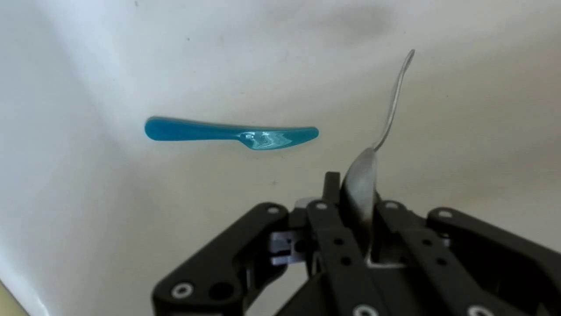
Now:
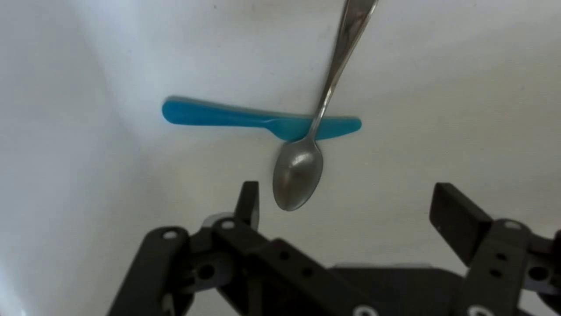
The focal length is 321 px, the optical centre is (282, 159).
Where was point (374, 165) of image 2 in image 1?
[332, 165]
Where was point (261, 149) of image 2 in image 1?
[235, 157]
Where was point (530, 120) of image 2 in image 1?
[454, 122]
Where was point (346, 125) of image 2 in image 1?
[306, 134]
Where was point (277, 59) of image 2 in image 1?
[243, 81]
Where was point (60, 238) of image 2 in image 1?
[69, 249]
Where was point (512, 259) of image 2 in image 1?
on the gripper
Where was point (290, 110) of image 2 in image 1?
[258, 123]
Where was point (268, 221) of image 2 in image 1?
hidden
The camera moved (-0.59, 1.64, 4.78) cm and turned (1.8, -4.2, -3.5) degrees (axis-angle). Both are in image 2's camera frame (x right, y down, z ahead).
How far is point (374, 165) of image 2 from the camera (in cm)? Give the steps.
In image 1: (332, 165)
Lens distortion: small
With the camera's turn undone = (332, 165) rotated by (-1.8, 4.2, 3.5) degrees = (356, 179)
Disparity in x = 356 - 374 = -18 px
Pixels from centre = 356 - 282 = 74 px
Depth = (focal length · move right - pixels from centre · move ahead) / disparity = (321 · (-0.59) - 74 · 4.78) / (-18) = (-189.39 - 353.72) / (-18) = -543.11 / (-18) = 30.2 cm
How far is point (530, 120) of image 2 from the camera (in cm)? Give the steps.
In image 1: (454, 122)
Lens distortion: small
With the camera's turn undone = (454, 122) rotated by (-1.8, 4.2, 3.5) degrees = (487, 143)
Disparity in x = 487 - 530 = -43 px
Pixels from centre = 487 - 282 = 205 px
Depth = (focal length · move right - pixels from centre · move ahead) / disparity = (321 · (-0.59) - 205 · 4.78) / (-43) = (-189.39 - 979.9) / (-43) = -1169.29 / (-43) = 27.2 cm
